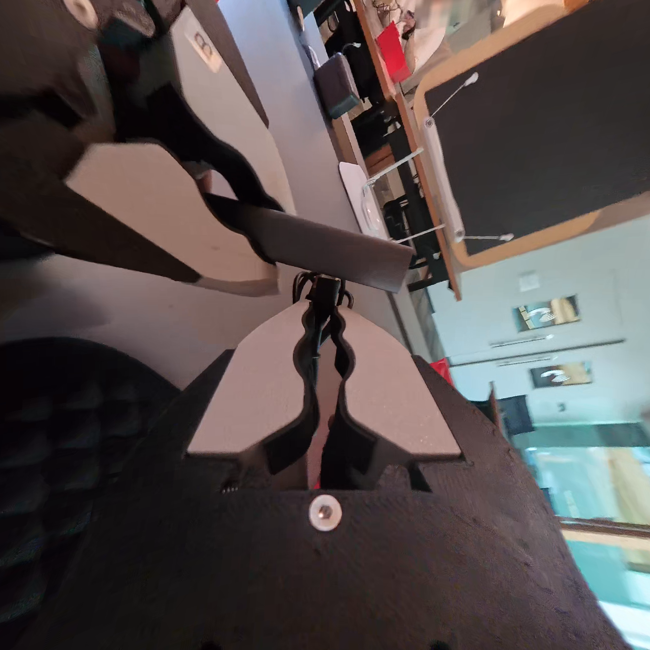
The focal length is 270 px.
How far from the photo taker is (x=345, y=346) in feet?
0.326

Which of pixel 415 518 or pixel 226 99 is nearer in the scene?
pixel 415 518

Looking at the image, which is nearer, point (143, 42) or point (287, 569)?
point (287, 569)

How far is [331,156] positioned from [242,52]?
202 millimetres

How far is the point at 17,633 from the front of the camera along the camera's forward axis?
0.091 meters

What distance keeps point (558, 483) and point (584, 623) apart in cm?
649.9

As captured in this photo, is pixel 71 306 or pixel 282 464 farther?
pixel 71 306

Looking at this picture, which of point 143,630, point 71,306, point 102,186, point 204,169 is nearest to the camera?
point 143,630

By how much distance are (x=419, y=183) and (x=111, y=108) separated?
1.934 meters

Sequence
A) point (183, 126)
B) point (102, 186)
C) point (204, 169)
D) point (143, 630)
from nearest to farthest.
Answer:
point (143, 630)
point (102, 186)
point (183, 126)
point (204, 169)

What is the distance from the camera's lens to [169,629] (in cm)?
3.8

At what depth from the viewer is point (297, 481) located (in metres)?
0.233

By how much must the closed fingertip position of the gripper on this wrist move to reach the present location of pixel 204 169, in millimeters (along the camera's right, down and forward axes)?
(-51, -58, -29)

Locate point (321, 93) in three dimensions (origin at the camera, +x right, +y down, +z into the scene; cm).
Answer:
(-0.7, -43.0, 50.7)

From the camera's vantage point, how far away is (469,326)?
4736mm

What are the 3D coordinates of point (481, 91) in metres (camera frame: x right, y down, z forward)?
(0.252, -0.376, 0.440)

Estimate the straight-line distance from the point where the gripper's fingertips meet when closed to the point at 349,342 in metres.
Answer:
0.048

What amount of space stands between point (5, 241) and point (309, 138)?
0.420 m

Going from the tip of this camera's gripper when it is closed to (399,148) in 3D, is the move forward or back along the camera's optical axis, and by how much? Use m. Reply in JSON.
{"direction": "forward", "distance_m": 1.445}

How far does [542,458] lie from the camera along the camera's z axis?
454.6cm

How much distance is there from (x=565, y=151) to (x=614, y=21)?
0.164 metres

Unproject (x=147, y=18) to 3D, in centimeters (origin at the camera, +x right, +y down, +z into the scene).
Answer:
(-4.7, -8.1, 7.2)

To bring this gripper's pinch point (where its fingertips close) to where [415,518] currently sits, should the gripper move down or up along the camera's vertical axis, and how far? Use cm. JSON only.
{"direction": "down", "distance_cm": 4.3}

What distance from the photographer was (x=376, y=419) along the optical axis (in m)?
0.072

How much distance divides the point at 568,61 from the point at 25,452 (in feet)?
2.380

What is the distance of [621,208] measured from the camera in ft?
12.955

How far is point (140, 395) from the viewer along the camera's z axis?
5.42 inches
